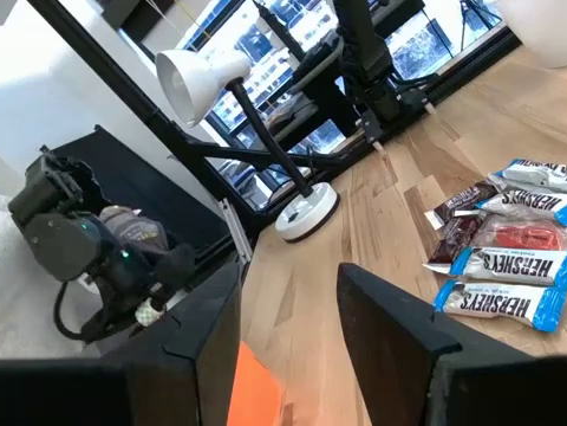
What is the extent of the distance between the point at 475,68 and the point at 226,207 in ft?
1.722

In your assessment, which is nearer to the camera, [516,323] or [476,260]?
[516,323]

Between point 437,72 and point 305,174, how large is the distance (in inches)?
12.26

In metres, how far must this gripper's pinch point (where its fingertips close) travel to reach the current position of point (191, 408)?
0.057

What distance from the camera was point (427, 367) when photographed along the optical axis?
63 mm

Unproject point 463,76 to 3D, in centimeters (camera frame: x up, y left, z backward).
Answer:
(23.2, -30.5, -67.5)

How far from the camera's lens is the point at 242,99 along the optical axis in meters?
0.657

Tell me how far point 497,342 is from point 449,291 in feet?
0.944

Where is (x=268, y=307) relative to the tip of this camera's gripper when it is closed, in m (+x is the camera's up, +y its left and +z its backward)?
(-0.116, 0.025, -0.445)

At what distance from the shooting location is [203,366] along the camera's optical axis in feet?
0.203

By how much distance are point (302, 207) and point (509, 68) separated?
38.0 centimetres

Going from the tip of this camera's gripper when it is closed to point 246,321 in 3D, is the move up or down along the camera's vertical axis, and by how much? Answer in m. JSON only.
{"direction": "down", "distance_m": 0.141}

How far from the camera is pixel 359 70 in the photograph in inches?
25.58

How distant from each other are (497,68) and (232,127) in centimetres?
256.9

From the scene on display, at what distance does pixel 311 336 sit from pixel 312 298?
0.066 meters

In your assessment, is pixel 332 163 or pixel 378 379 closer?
pixel 378 379

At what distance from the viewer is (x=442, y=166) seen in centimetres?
51.6

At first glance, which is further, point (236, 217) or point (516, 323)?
point (236, 217)

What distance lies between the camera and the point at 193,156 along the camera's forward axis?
0.783m

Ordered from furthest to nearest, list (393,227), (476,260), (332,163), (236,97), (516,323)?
(332,163) → (236,97) → (393,227) → (476,260) → (516,323)

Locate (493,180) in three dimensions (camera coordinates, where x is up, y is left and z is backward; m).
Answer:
(0.032, -0.206, -0.393)

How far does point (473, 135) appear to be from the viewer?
522 mm

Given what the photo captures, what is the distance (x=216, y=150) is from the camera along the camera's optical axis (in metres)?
0.788

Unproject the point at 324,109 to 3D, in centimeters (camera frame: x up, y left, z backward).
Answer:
(31.4, -12.2, -118.5)

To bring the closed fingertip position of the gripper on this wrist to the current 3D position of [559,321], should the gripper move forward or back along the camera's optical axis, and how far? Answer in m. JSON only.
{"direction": "forward", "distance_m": 0.151}

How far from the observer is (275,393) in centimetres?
38.8

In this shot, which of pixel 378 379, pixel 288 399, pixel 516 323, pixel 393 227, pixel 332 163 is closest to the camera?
pixel 378 379
